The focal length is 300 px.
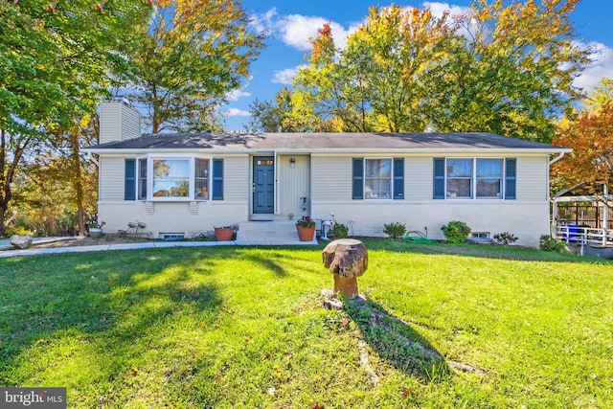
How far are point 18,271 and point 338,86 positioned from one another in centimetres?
1646

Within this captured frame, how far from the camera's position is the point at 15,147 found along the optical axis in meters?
12.9

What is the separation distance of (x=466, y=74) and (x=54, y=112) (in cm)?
1856

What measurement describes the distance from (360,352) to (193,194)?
324 inches

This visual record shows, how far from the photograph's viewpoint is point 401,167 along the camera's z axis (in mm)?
10039

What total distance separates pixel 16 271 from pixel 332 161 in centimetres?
808

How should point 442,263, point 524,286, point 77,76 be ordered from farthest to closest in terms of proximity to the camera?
point 77,76 > point 442,263 > point 524,286

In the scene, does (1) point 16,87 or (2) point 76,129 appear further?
(2) point 76,129

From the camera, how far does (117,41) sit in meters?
10.1

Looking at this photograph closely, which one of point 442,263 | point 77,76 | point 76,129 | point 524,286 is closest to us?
point 524,286

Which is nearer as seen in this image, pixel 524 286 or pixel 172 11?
pixel 524 286

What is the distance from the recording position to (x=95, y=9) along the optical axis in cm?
941

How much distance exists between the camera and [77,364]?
2.60 metres

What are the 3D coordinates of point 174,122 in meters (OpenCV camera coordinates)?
(-7.77, -4.86, 17.84)

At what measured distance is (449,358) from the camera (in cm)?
278

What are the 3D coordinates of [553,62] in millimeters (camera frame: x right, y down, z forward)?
(13120, -7541, 16094)

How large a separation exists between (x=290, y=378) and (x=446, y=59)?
19.1 meters

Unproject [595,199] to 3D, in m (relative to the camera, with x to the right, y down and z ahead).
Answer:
(12.76, -0.21, 13.37)

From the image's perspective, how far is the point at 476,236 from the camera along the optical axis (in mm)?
10078

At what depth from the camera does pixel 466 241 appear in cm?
972

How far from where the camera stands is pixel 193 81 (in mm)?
16938

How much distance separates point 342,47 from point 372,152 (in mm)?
11565

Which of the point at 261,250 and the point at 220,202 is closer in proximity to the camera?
the point at 261,250
